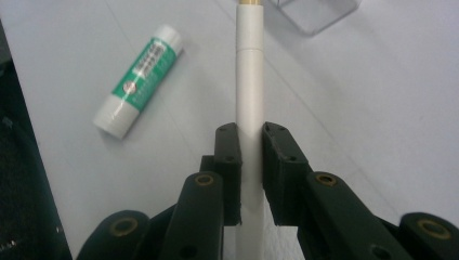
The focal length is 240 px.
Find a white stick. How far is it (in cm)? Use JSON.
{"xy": [249, 20], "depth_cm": 9.4}
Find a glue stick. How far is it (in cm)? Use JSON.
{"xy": [123, 105], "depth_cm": 17.1}
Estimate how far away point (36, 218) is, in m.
0.177
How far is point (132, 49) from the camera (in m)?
0.218
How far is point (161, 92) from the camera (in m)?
0.197
